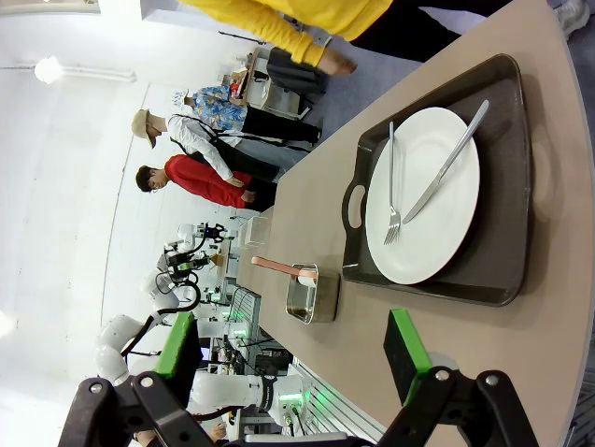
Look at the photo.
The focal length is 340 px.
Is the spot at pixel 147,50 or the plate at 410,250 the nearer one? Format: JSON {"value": "plate at 410,250"}
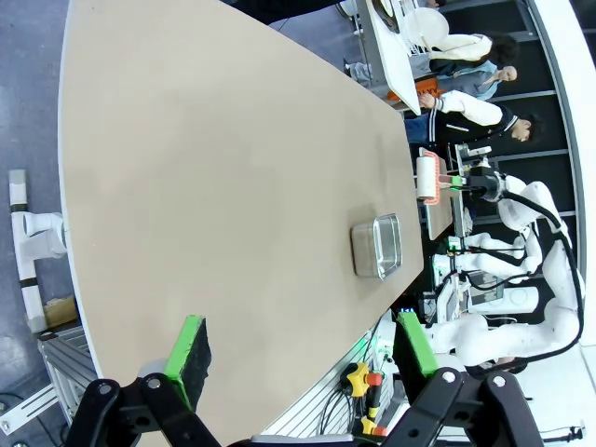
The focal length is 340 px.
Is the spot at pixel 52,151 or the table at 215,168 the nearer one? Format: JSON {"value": "table at 215,168"}
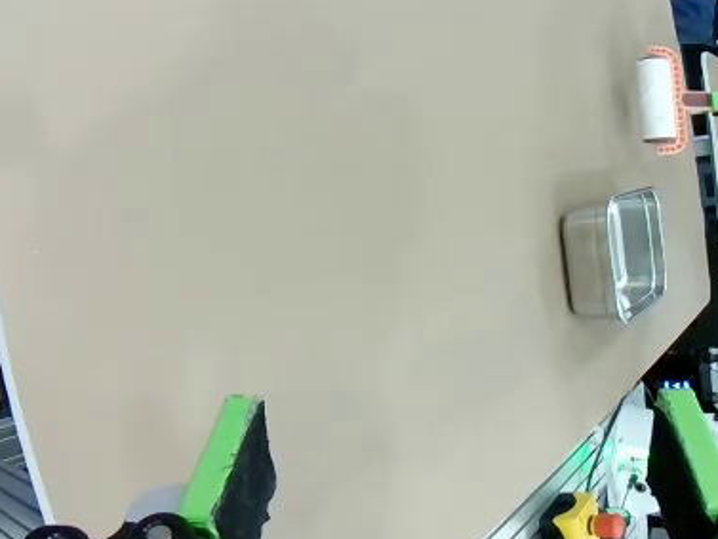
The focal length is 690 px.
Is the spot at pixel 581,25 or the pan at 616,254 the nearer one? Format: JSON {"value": "pan at 616,254"}
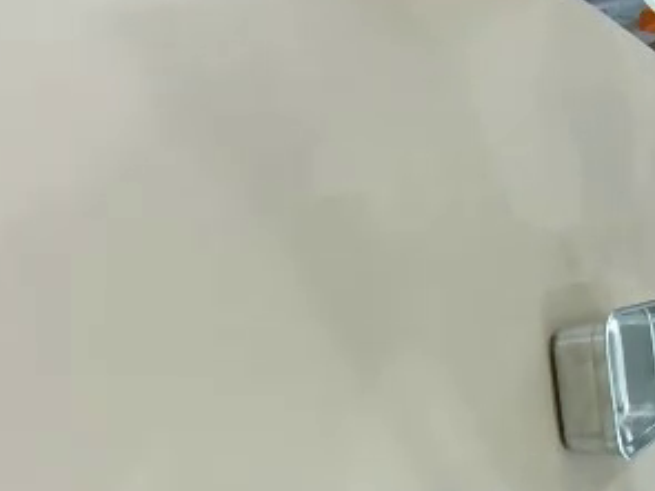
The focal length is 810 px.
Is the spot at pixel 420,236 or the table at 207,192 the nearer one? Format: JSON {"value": "table at 207,192"}
